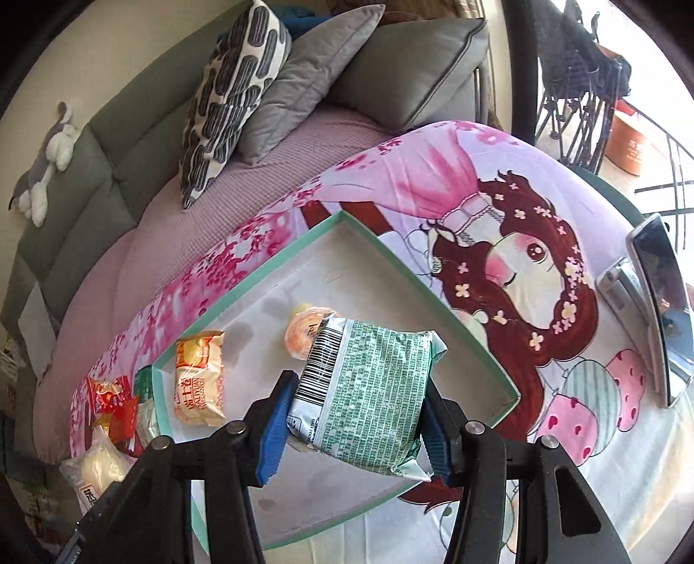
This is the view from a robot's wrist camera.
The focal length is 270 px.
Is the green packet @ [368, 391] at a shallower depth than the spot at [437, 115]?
yep
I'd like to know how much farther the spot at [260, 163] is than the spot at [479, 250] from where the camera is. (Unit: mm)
roughly 186 mm
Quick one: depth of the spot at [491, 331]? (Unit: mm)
roughly 186 mm
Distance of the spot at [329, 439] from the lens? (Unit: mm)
roughly 90 mm
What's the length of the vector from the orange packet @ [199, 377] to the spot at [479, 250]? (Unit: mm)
roughly 285 mm
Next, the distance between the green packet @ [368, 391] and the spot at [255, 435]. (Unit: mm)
roughly 44 mm
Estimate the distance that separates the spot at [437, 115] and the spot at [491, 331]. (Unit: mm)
roughly 389 mm
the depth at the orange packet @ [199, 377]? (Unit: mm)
roughly 217 mm
